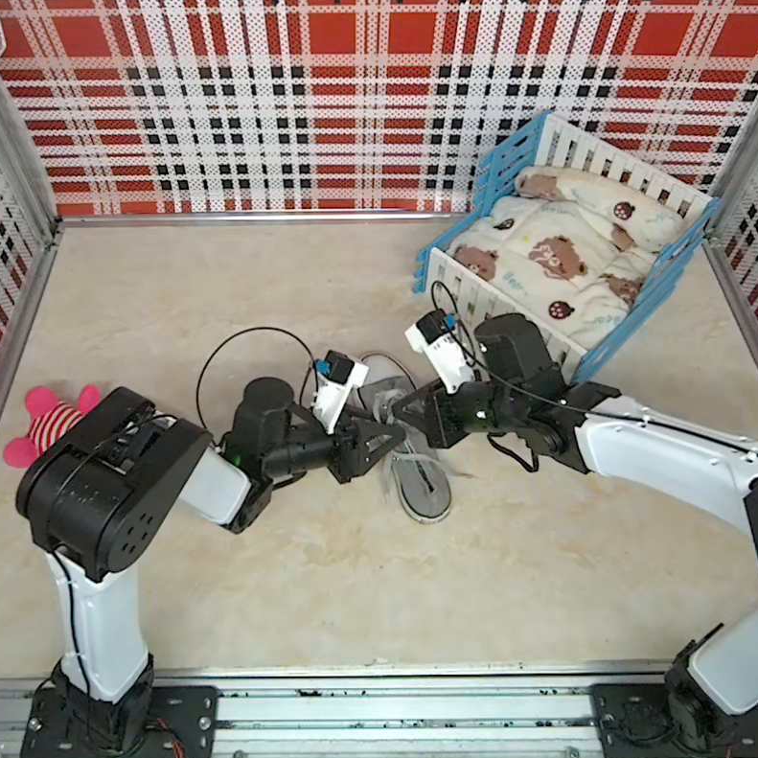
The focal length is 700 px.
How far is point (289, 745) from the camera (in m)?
0.742
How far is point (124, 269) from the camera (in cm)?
115.8
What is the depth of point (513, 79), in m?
1.082
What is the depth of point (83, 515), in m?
0.504
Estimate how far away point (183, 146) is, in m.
1.190
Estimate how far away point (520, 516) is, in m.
0.899
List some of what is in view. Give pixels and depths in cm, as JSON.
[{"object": "bear print blanket", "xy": [578, 251], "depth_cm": 104.1}]
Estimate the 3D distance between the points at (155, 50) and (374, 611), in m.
0.824
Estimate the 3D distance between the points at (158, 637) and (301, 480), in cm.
24.2
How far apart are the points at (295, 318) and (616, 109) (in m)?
0.609
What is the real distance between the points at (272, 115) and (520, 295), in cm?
49.0
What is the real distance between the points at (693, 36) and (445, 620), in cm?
86.5
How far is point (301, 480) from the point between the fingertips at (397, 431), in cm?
13.7
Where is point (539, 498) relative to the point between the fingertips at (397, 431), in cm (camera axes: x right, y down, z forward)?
18.7, 9.2, 1.9
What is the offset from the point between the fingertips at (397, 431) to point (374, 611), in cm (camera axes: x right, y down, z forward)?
-3.2, 19.9, -6.8
